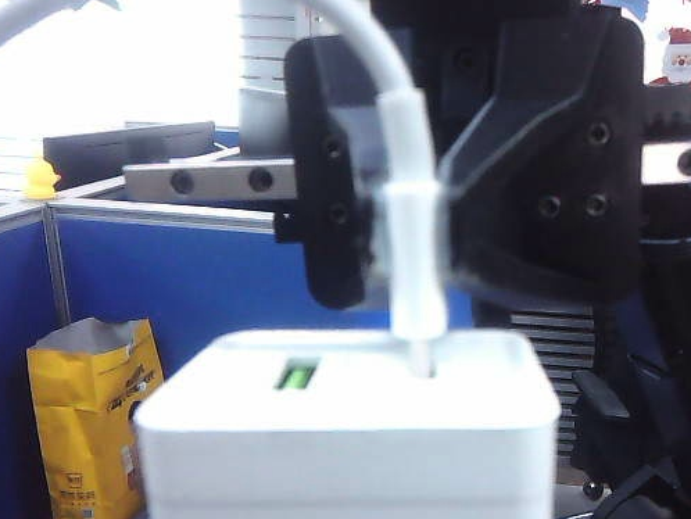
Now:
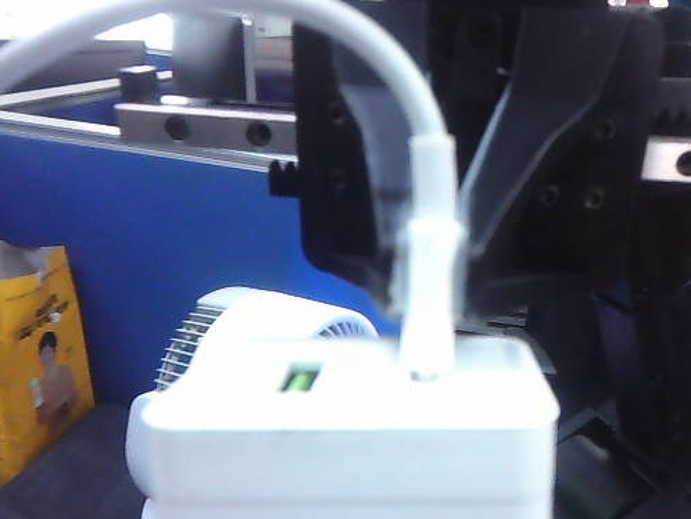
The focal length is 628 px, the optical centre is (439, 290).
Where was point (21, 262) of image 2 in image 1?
[111, 337]
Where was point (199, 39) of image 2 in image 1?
[262, 119]
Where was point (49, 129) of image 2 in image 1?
[133, 213]
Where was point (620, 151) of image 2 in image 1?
moved
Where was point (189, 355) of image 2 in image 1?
hidden
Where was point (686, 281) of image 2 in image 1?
moved
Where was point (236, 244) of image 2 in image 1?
[304, 308]
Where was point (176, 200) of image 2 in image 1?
[248, 270]
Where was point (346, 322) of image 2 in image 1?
hidden
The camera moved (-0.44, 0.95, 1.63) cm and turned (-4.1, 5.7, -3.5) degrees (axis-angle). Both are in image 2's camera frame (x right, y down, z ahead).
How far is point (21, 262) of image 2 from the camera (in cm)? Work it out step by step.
In image 1: (111, 337)
Lens distortion: small
With the camera's turn undone = (111, 337) rotated by (4.1, -5.7, 3.5) degrees = (26, 270)
Disparity in y = 270 - 262 = 8 px, too small to triangulate
Depth by eye: about 79.4 cm
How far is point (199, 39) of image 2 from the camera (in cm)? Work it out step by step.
In image 1: (262, 119)
Lens distortion: small
With the camera's turn undone = (262, 119) rotated by (4.1, -5.7, 3.5) degrees = (200, 50)
Disparity in y = 50 - 39 = 11 px
Pixels from centre = 50 - 290 = -240 px
Depth = (focal length * move down - pixels from centre * move ahead) / disparity = (628 * 0.95 - (-240) * 1.63) / 11 = (596.6 - (-391.2)) / 11 = 987.8 / 11 = 89.8 cm
